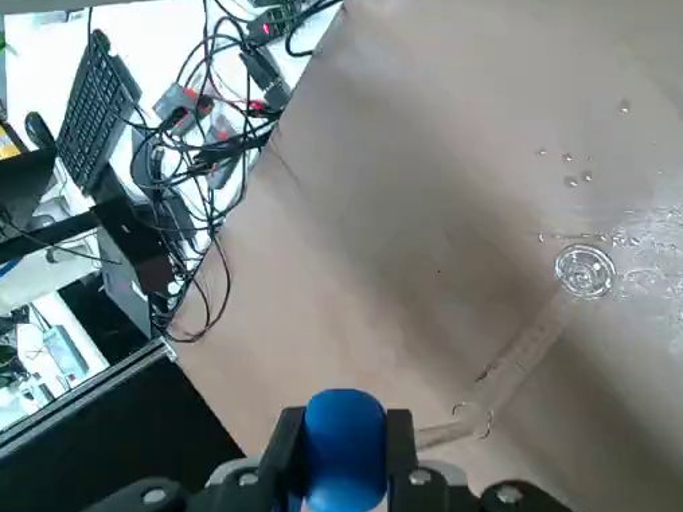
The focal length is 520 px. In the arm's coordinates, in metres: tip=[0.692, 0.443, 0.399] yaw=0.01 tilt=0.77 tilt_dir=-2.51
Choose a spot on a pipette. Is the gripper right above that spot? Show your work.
Pipette: pixel (346, 476)
Where the gripper would land: (666, 121)
Error right in the image ≈ 0.015 m (measured parallel to the ground, though from here the point appears left of the landing spot)
Error up in the image ≈ 0.012 m (measured parallel to the ground, though from here the point appears below the landing spot)
Image right, in the arm's axes = (cos(yaw), sin(yaw)) = (cos(0.01), sin(0.01)) = (1.000, 0.010)
Image up, in the arm's axes = (-sin(yaw), cos(yaw)) = (-0.010, 1.000)
Move = error right × image right + error up × image up = 0.015 × (1.000, 0.010) + 0.012 × (-0.010, 1.000) = (0.015, 0.012) m
New position = tip + move = (0.692, 0.443) + (0.015, 0.012) = (0.707, 0.455) m
Distance to move = √(0.015² + 0.012²) = 0.019 m
Lined up (within 0.02 m)? 0.019 < 0.02, so yes
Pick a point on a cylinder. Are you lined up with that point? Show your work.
Cylinder: pixel (584, 272)
Where the gripper would land: (666, 121)
Error right in the image ≈ -0.038 m
Error up in the image ≈ -0.163 m
Image right, in the arm's axes = (cos(yaw), sin(yaw)) = (cos(0.01), sin(0.01)) = (1.000, 0.010)
Image up, in the arm's axes = (-sin(yaw), cos(yaw)) = (-0.010, 1.000)
Move = error right × image right + error up × image up = -0.038 × (1.000, 0.010) + (-0.163) × (-0.010, 1.000) = (-0.036, -0.163) m
New position = tip + move = (0.692, 0.443) + (-0.036, -0.163) = (0.656, 0.280) m
Distance to move = √((-0.036)² + (-0.163)²) = 0.167 m
Lined up (within 0.02 m)? 0.167 ≥ 0.02, so no
